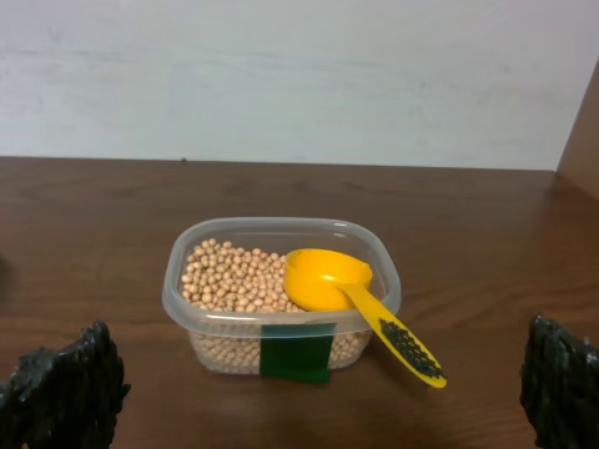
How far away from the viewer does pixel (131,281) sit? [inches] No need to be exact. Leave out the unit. 14
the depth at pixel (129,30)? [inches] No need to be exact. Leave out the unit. 20
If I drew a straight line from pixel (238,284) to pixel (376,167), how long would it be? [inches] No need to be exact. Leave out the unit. 15
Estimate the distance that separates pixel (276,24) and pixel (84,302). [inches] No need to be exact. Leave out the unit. 16
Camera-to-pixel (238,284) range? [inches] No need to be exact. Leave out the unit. 12
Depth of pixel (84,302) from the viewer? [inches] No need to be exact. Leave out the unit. 13
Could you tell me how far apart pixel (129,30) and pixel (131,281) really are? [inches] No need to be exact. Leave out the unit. 13
